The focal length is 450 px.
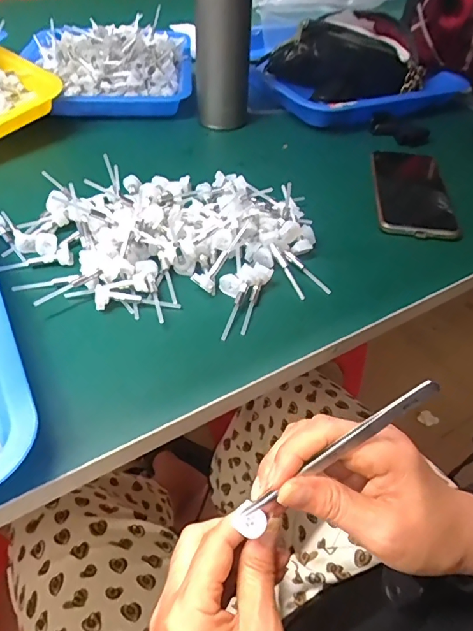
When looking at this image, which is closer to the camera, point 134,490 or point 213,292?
point 213,292

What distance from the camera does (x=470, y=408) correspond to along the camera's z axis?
117.4 cm

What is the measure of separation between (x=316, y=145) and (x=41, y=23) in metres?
0.542

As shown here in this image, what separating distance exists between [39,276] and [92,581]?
28.9cm

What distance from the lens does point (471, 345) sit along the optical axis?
137.5 centimetres

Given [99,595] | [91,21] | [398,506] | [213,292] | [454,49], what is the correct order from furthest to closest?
[91,21] → [454,49] → [99,595] → [213,292] → [398,506]

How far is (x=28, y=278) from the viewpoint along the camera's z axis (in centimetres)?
37.7

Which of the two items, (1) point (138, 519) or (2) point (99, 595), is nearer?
(2) point (99, 595)

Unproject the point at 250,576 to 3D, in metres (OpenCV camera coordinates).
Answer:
(0.008, 0.144, 0.246)

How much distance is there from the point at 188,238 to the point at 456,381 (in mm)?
1018

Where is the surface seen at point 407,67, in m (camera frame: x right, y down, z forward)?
(0.228, -0.330, 0.595)

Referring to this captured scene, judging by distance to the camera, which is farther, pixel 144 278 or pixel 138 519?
pixel 138 519

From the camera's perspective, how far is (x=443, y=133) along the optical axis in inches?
22.67

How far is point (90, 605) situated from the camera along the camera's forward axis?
404mm

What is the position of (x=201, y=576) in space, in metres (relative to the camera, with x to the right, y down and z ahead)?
(-0.018, 0.135, 0.231)

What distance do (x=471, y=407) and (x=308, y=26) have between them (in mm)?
995

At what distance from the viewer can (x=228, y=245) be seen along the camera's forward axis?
1.251 feet

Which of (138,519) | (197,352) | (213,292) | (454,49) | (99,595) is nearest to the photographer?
(197,352)

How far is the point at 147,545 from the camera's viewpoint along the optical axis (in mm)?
465

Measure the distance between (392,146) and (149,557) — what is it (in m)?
0.558

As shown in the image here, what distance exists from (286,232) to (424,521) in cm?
25.0

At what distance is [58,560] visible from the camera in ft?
1.457

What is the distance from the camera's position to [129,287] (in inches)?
14.13
